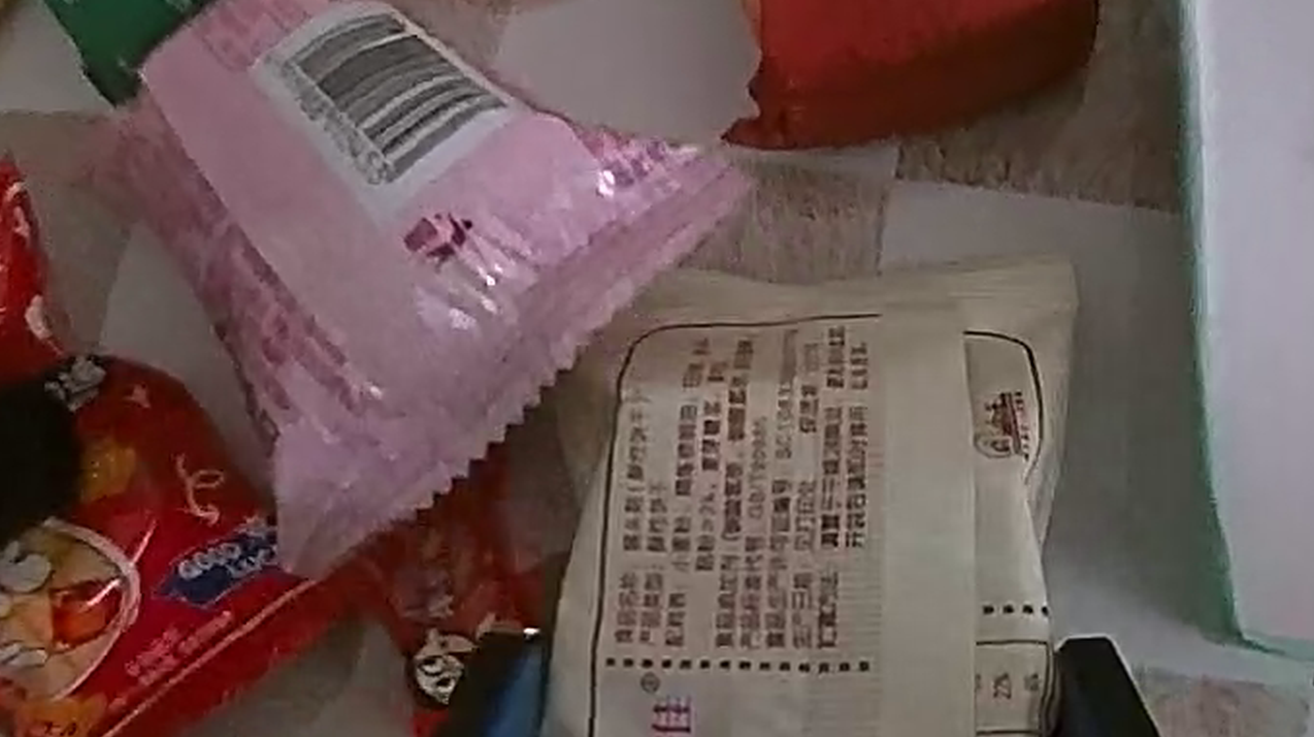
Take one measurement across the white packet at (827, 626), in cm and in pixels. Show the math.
Actual size: about 4.8 cm
Edges: (556, 631), (1047, 622)
Apparent size = sqrt((1047 - 556)^2 + (631 - 622)^2) = 491 px
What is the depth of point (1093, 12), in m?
0.153
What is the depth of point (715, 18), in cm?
18.0
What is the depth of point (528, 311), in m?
0.131
